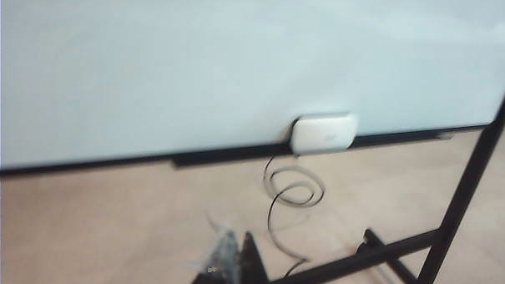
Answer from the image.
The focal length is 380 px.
<question>Is the whiteboard located at x=175, y=22 left or right of the robot hand?</question>
<answer>Left</answer>
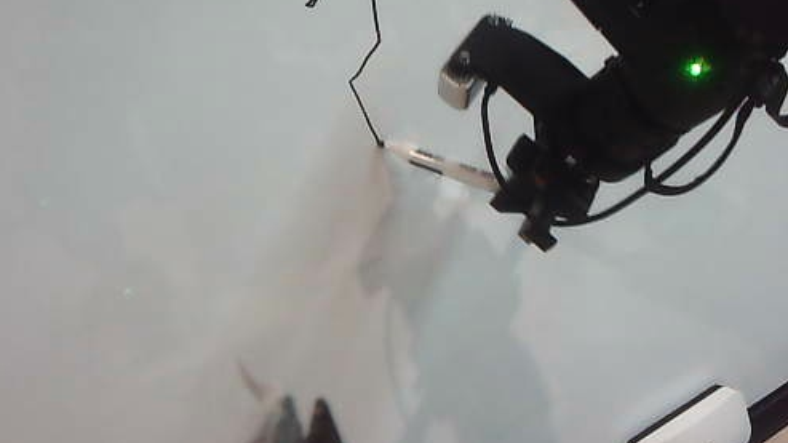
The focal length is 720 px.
<question>Is the whiteboard located at x=123, y=192 left or right of the robot hand?</question>
<answer>Left</answer>
